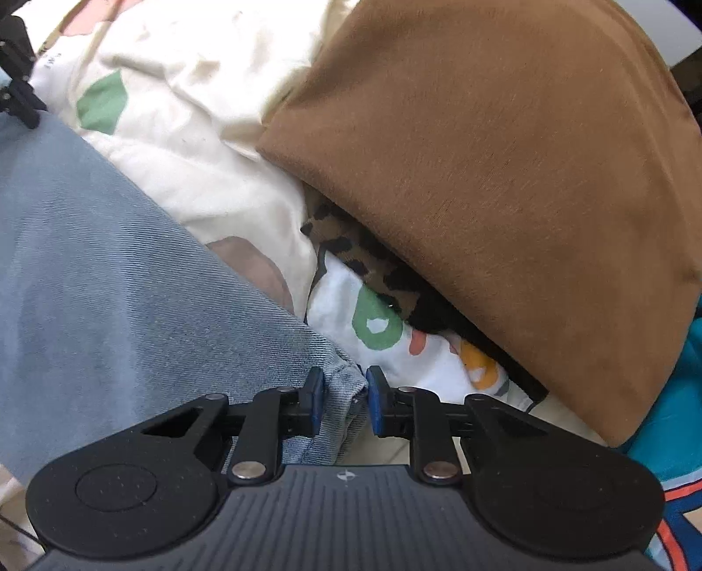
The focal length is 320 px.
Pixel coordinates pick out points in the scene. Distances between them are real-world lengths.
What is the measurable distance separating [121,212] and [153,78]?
124 millimetres

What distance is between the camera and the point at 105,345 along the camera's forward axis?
13.2cm

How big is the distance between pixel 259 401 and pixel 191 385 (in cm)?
7.1

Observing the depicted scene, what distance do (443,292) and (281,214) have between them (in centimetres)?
9.3

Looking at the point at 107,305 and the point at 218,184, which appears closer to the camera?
the point at 107,305

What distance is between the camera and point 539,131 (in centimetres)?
11.3

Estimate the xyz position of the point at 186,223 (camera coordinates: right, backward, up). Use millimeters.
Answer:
(-90, -160, 42)

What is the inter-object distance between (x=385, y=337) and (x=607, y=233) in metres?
0.130

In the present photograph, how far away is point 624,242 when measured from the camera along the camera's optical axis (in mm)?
122

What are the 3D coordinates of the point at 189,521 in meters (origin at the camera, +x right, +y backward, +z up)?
(-0.026, -0.040, -0.037)

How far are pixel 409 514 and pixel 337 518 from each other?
1.2cm

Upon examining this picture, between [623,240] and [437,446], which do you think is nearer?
[437,446]

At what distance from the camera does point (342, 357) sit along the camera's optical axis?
0.163 m

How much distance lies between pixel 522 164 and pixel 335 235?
9.8 cm

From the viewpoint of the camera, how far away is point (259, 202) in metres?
0.166

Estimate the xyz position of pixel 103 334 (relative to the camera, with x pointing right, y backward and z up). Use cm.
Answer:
(-12.6, -13.2, -1.8)

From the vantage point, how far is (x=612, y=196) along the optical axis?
11.7 cm

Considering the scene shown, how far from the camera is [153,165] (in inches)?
6.42

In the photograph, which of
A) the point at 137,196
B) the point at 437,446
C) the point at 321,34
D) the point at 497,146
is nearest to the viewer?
the point at 437,446

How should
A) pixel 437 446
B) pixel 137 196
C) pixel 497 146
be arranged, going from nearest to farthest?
pixel 437 446
pixel 497 146
pixel 137 196

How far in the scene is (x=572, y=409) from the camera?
5.98 inches

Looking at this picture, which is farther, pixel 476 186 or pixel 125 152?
pixel 125 152

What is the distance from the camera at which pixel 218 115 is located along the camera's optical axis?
0.540 feet
